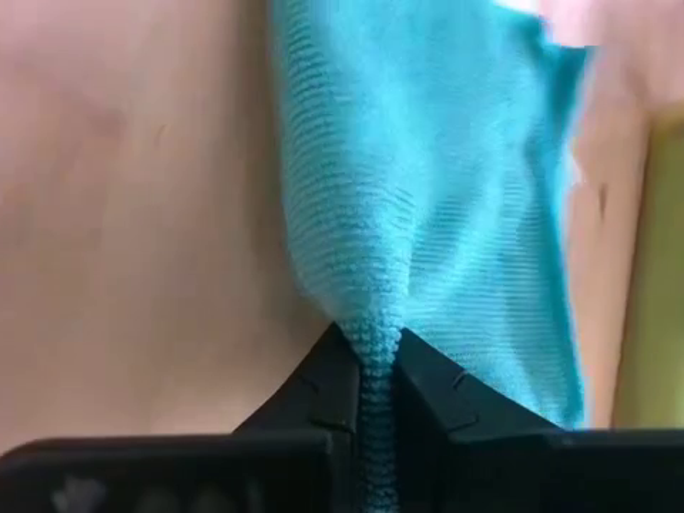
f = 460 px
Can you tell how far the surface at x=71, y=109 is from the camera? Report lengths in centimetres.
The depth is 9.0cm.
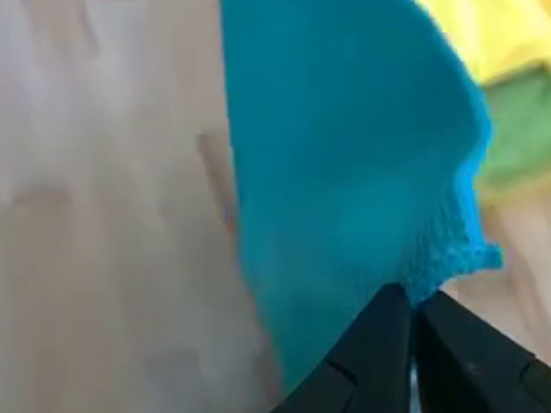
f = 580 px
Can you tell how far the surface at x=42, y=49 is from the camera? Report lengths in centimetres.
The depth is 44.5cm.
